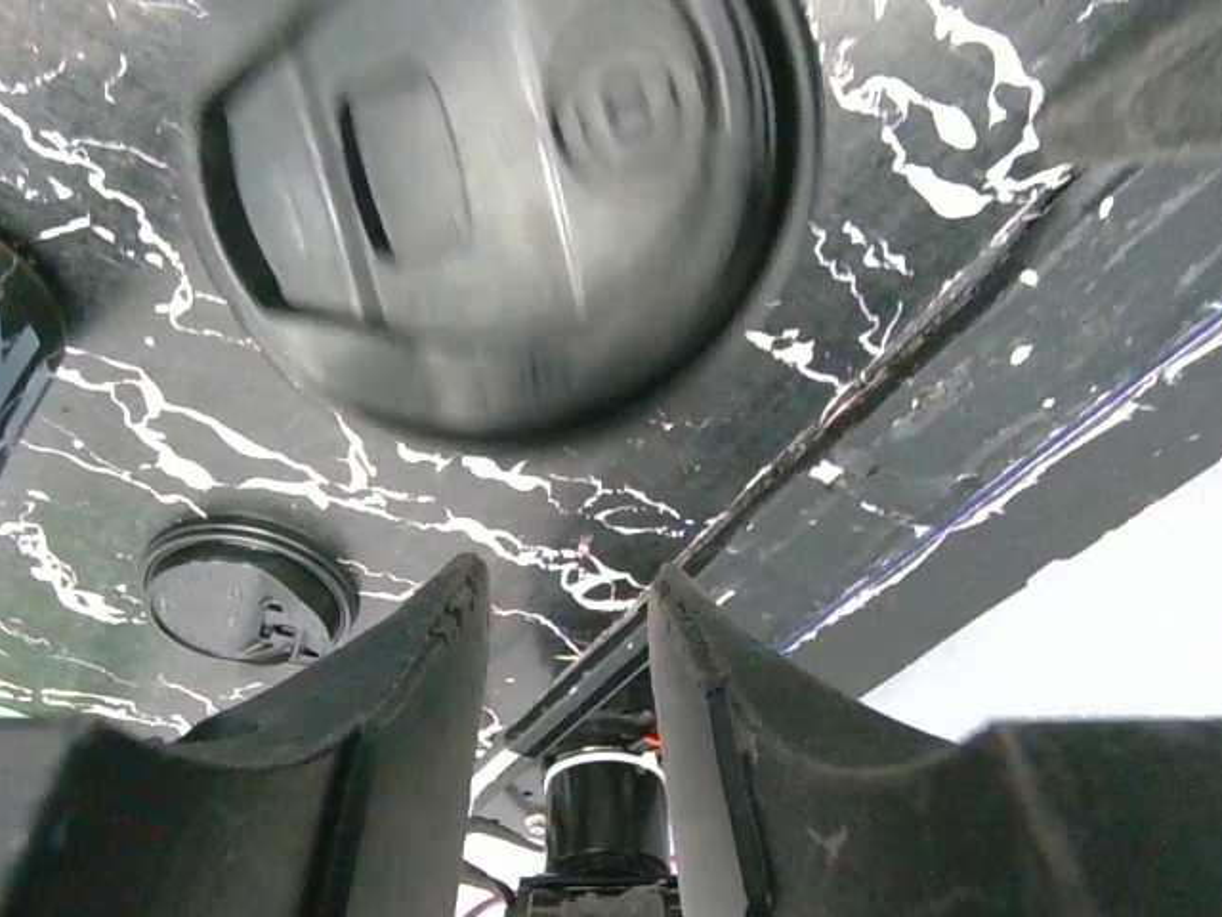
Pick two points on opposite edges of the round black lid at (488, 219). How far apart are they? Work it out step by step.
Actual size ~ 17.8 cm
Edge pixels: (191, 219), (804, 219)
Apparent size = 804 - 191 = 613 px
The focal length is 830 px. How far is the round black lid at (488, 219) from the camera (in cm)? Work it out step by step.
Depth = focal length * actual size / apparent size = 830 * 17.8 / 613 = 24.1 cm
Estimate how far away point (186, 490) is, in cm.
31.4
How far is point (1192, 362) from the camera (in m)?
0.267
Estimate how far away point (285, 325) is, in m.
0.264
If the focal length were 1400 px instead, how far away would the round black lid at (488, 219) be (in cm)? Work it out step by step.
Depth = focal length * actual size / apparent size = 1400 * 17.8 / 613 = 40.7 cm
